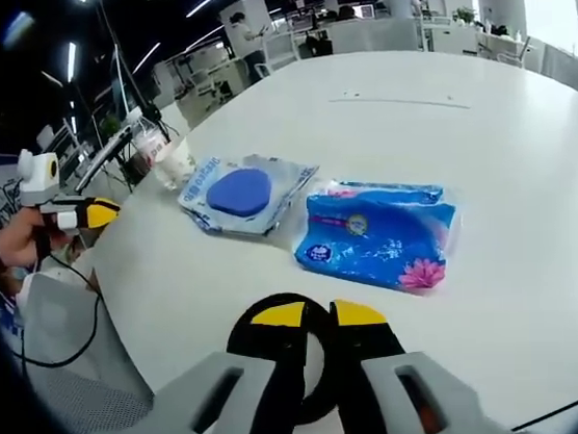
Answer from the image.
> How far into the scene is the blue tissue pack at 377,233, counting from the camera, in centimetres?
18.0 centimetres.
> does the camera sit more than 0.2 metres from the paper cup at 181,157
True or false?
True.
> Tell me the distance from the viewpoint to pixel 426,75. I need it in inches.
15.6 inches.
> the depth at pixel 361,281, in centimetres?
16.7 centimetres.
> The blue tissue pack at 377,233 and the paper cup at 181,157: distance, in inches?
12.0 inches.
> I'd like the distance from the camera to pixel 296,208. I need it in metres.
0.246 metres.
